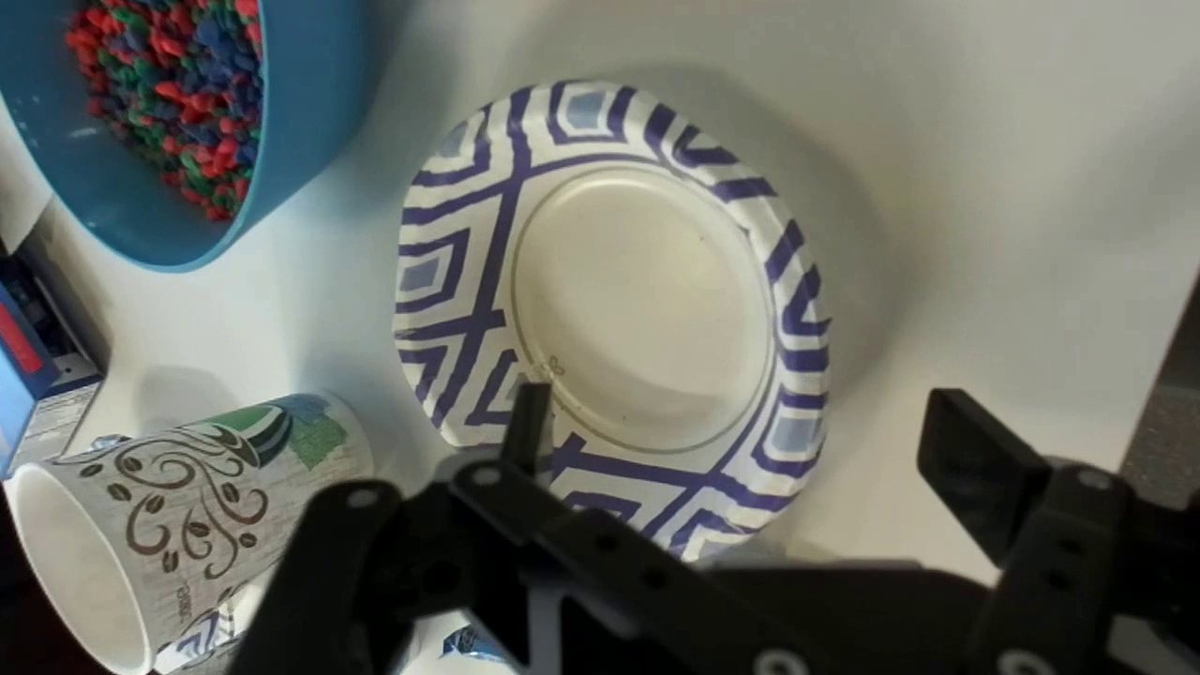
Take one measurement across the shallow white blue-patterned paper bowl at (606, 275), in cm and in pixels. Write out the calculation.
Actual size ≈ 14.3 cm
Opposite edges: (407, 195), (824, 409)
Apparent size = √((824 − 407)² + (409 − 195)²) = 469 px
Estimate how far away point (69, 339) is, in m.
0.442
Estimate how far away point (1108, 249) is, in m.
0.165
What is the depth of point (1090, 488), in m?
0.113
